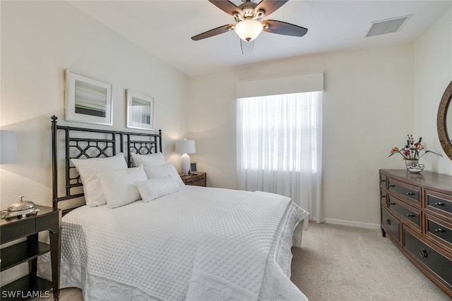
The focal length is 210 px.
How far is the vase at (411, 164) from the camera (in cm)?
259.4
